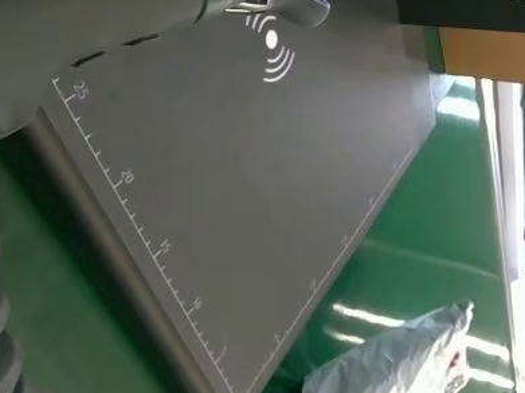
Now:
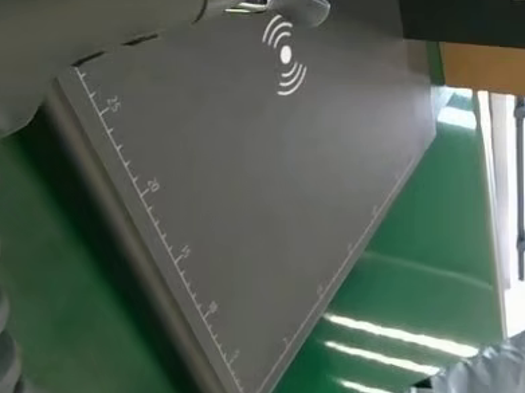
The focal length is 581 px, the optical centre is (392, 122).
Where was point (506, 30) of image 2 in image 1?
[507, 14]
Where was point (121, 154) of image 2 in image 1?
[91, 145]
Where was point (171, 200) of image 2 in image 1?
[148, 193]
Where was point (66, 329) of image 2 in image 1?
[40, 328]
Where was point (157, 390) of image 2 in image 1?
[143, 390]
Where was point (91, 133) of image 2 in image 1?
[57, 122]
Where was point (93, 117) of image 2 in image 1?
[58, 105]
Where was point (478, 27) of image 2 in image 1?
[476, 11]
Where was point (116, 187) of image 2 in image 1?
[86, 179]
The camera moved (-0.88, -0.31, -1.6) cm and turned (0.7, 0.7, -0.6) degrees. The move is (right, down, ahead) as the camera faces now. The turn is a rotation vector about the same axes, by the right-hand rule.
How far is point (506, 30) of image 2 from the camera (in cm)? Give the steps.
Match in image 1: (507, 14)
Lens distortion: small
With the camera's turn undone = (507, 14) rotated by (-0.7, -0.7, 0.6) degrees = (500, 23)
Disparity in y = 23 - 30 = -7 px, too small to triangulate
Depth: about 44.5 cm
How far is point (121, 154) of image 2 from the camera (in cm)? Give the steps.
Match in image 1: (91, 145)
Lens distortion: small
With the camera's turn undone = (91, 145) rotated by (-0.7, -0.7, 0.6) degrees = (82, 149)
Disparity in x = 82 - 121 = -39 px
Pixels from centre = 82 - 392 = -310 px
Depth = (focal length * move right - pixels from centre * move ahead) / disparity = (581 * (-0.88) - (-310) * (-1.6)) / (-39) = (-511.28 - 496) / (-39) = -1007.28 / (-39) = 25.8 cm
